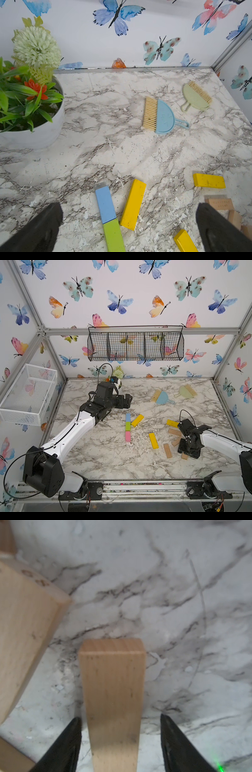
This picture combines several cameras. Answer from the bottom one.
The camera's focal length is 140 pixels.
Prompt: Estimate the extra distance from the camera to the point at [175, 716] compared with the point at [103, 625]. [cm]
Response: 2.9 centimeters

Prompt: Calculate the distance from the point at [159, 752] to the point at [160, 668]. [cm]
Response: 7.3 centimeters

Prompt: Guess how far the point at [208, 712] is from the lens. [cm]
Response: 9.7 centimeters

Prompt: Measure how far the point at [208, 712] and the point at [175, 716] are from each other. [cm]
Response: 2.2 centimeters

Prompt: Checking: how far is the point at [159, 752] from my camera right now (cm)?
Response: 11.3 centimeters

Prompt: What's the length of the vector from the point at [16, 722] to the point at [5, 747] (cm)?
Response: 2.5 centimeters

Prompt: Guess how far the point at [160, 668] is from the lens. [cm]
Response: 8.1 centimeters

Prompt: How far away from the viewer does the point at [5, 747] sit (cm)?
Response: 9.6 centimeters

